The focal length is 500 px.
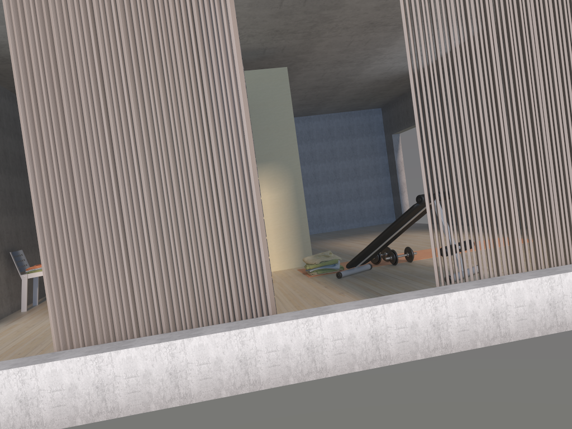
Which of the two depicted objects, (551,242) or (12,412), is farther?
(551,242)

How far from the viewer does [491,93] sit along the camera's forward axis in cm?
282

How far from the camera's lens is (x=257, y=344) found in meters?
2.40

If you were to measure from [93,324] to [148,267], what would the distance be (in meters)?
0.39

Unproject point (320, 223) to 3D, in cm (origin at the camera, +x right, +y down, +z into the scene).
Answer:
(81, 22, 1166)

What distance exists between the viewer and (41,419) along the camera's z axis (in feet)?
7.37

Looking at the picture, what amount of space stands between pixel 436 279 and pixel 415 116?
91 centimetres

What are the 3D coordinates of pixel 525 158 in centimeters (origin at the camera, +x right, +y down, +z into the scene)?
(138, -32, 285)

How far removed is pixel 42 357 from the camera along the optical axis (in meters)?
2.35

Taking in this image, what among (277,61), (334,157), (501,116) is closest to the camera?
(501,116)

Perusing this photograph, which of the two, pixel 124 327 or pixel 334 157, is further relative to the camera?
pixel 334 157

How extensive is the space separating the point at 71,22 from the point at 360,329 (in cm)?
210

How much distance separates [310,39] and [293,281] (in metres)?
2.98

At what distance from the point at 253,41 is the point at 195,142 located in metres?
3.69

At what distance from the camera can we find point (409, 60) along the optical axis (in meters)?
2.74

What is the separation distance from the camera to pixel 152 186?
2.53 meters

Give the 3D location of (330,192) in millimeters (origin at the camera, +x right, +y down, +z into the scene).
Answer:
(1063, -508, 11707)

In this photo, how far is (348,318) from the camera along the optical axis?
247 cm

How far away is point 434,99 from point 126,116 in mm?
1664

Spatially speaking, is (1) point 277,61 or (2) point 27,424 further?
(1) point 277,61

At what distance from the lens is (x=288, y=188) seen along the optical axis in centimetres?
622

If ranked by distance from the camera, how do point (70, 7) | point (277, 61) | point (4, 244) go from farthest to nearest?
1. point (277, 61)
2. point (4, 244)
3. point (70, 7)

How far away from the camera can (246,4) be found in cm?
474
